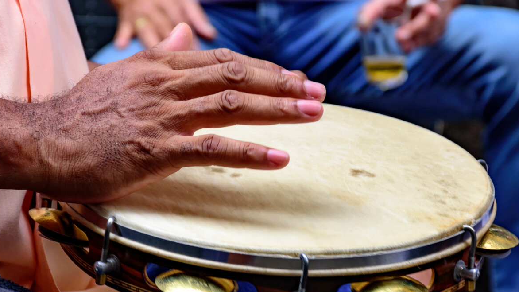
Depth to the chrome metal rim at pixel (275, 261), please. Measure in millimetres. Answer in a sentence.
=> Looking through the camera, the chrome metal rim at pixel (275, 261) is about 452 millimetres away.
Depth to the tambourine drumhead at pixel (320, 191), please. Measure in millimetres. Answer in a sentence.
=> Looking through the camera, the tambourine drumhead at pixel (320, 191) is about 524 millimetres away.
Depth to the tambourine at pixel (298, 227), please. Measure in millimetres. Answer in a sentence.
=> Looking through the camera, the tambourine at pixel (298, 227) is about 478 millimetres away.
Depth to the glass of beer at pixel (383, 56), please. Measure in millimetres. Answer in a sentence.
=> Looking through the camera, the glass of beer at pixel (383, 56) is about 1046 millimetres away.
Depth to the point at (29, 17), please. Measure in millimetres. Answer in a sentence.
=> Looking through the camera, the point at (29, 17) is about 581 millimetres away.
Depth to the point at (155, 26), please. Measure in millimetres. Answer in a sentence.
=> Looking through the camera, the point at (155, 26) is about 1096 millimetres away.
